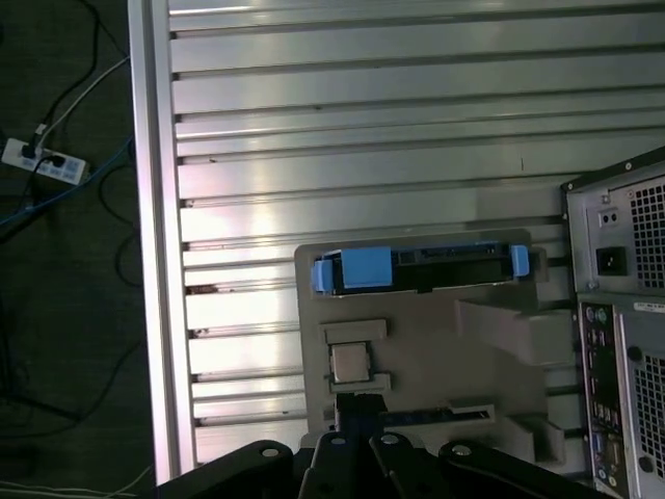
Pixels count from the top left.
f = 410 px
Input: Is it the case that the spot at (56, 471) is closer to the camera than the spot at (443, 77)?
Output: Nope.
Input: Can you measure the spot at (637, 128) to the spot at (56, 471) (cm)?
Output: 152 cm.
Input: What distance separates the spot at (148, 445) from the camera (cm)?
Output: 118 cm.
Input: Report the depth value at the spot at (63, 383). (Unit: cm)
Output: 118 cm.
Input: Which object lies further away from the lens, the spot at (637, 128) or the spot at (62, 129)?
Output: The spot at (62, 129).
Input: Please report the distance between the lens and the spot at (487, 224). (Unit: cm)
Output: 38 cm.
